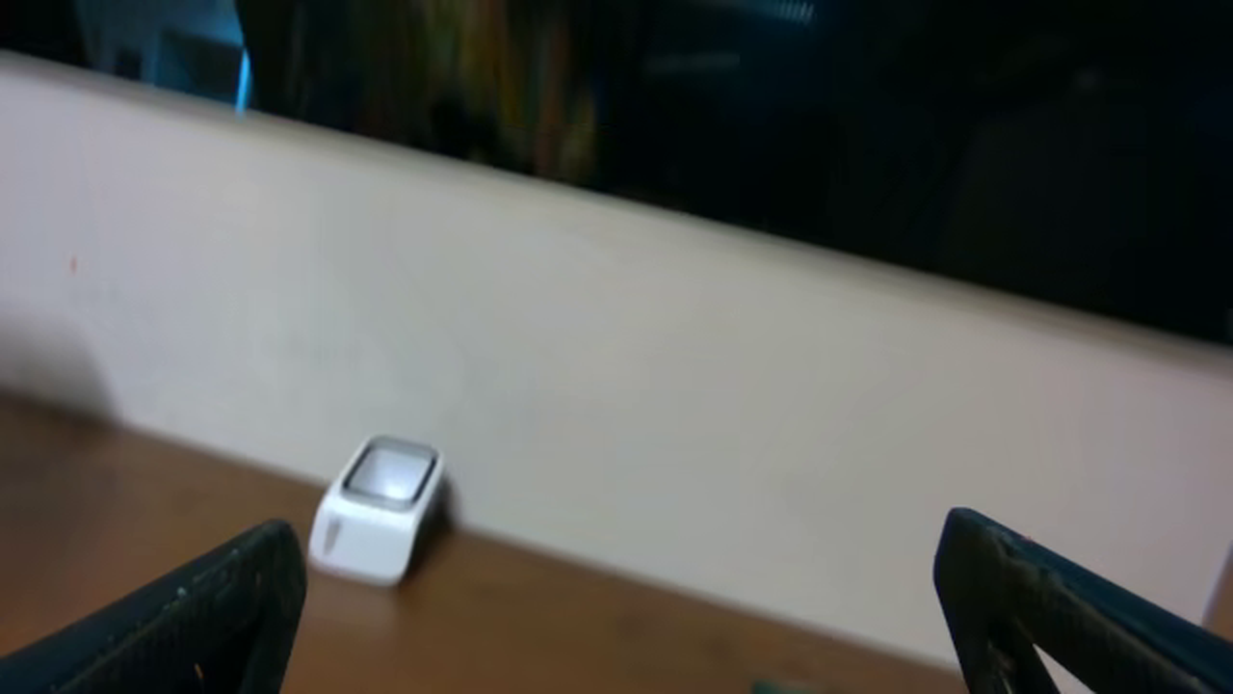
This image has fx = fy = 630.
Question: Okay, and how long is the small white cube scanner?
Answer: 138 millimeters.

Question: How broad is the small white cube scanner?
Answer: 92 millimeters.

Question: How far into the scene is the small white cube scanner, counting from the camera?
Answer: 570 millimeters.

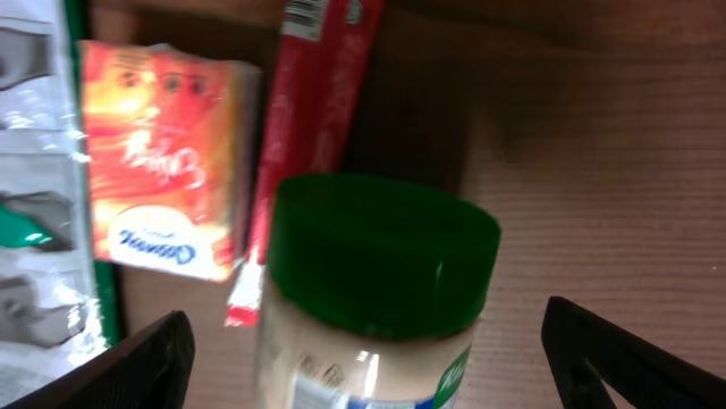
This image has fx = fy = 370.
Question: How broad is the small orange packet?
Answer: 53 millimeters.

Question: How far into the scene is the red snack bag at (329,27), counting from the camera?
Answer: 120 millimeters.

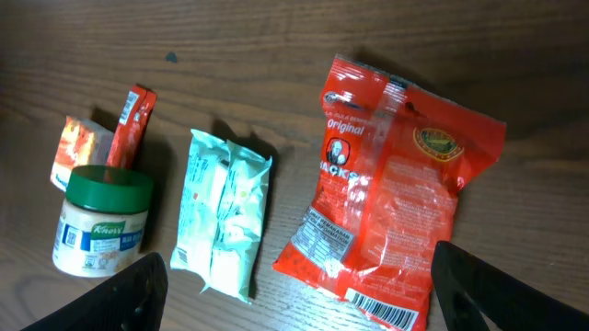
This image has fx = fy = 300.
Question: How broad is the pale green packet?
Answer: 69 millimeters.

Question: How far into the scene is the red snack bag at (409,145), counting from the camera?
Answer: 171 millimeters.

